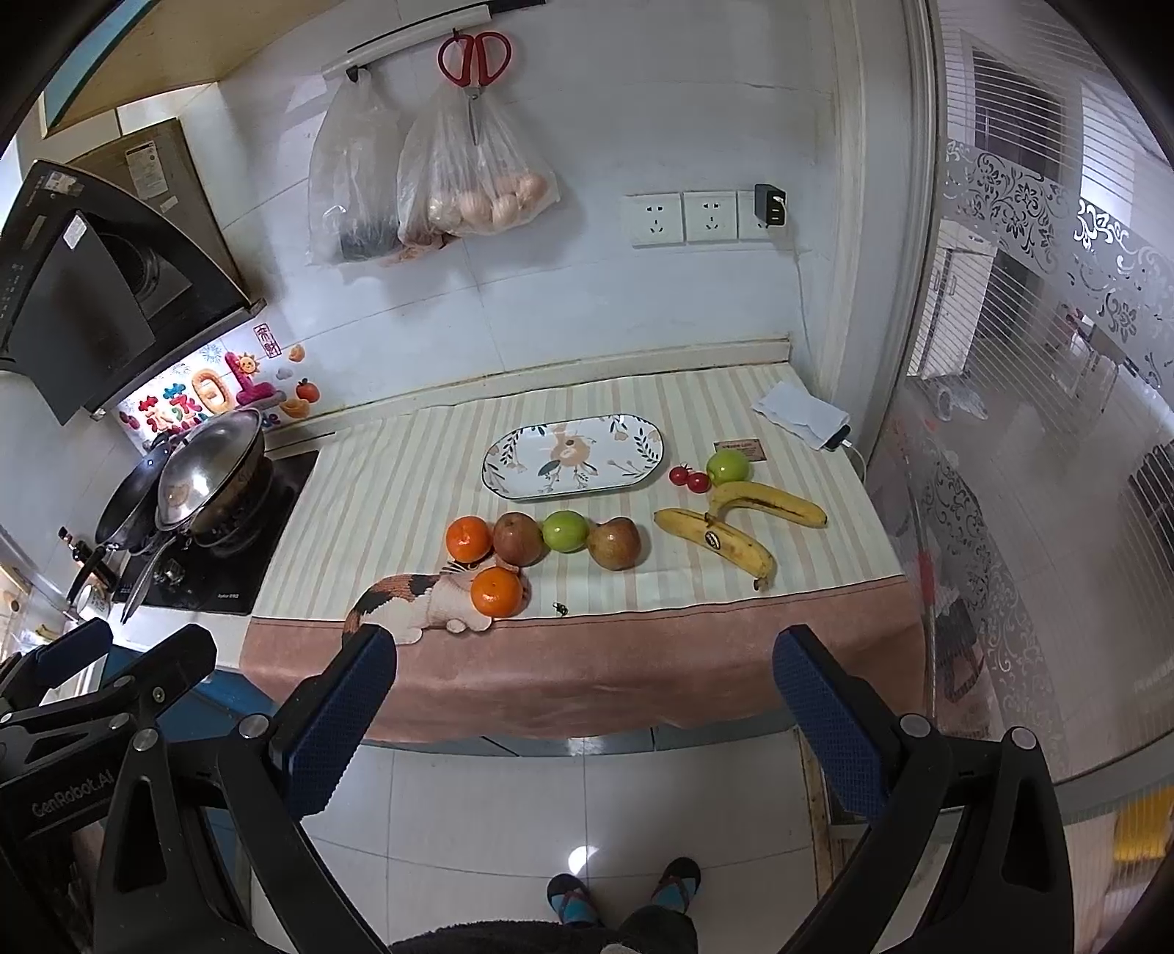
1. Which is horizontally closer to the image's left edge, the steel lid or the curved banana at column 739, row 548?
the steel lid
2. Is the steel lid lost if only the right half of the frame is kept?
yes
